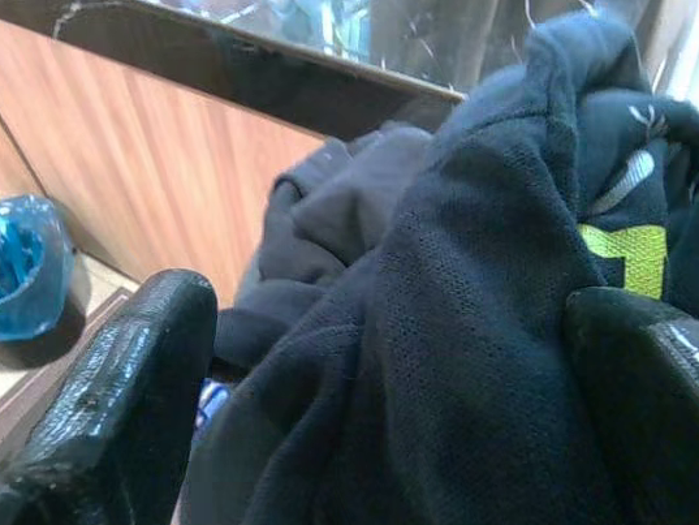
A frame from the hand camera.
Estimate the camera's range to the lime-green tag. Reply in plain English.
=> The camera is separated from the lime-green tag by 11.7 centimeters.
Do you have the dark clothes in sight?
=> yes
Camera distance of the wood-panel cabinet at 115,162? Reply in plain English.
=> The distance between the lens and the wood-panel cabinet at 115,162 is 83.5 centimeters.
